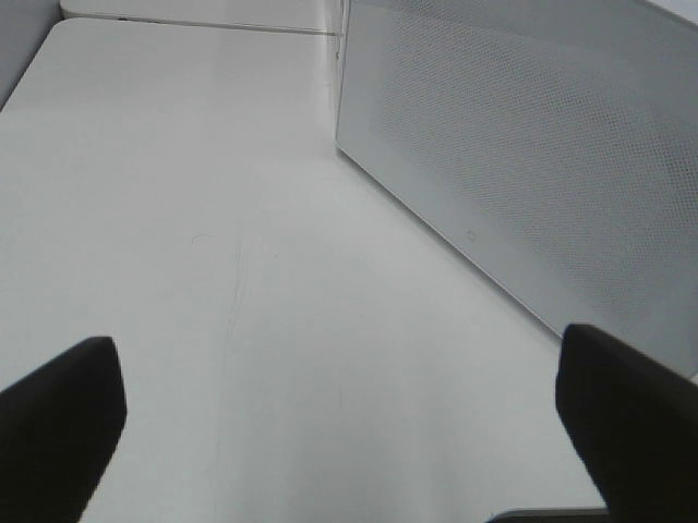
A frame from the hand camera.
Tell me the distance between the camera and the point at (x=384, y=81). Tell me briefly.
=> About 17.8 inches.
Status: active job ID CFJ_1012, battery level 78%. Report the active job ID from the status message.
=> CFJ_1012
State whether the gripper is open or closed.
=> The gripper is open.
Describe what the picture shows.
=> Two dark gripper fingers are held apart over a bare, pale, lightly scratched surface, with a grey perforated panel at the upper right.
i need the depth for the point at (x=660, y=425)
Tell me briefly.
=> 3.5 inches from the camera.
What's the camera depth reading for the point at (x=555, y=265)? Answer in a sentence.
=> Its depth is about 15.6 inches.
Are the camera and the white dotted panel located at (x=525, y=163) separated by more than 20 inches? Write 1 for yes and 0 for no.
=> 0
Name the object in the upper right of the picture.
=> A grey perforated panel
